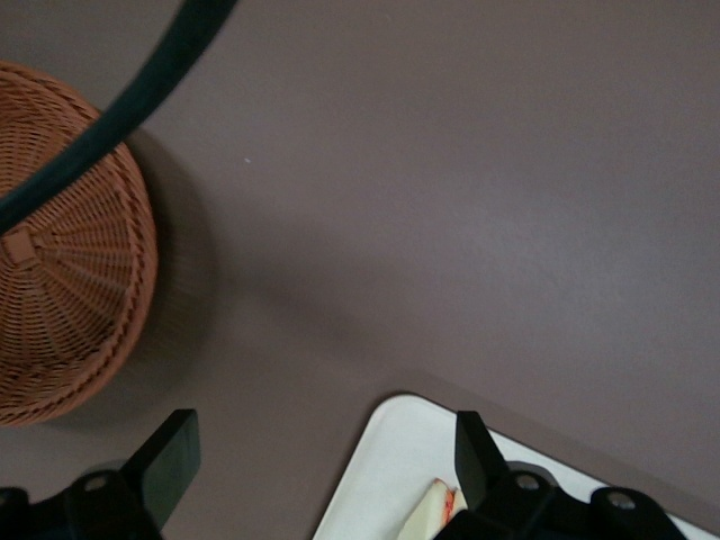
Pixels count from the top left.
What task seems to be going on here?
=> Possibly picking up the pale wedge-shaped item
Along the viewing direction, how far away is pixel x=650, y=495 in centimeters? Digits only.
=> 36.3
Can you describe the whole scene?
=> A plain grey-brown surface holds a round reddish-brown woven basket at the left and a white tray at the bottom right. A pale wedge-shaped item with a red patch sits on the tray, partly hidden by a black gripper finger. A dark green curved bar crosses over the basket at the upper left.
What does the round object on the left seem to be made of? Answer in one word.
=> Wicker
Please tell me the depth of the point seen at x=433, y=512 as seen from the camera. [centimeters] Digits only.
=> 37.8
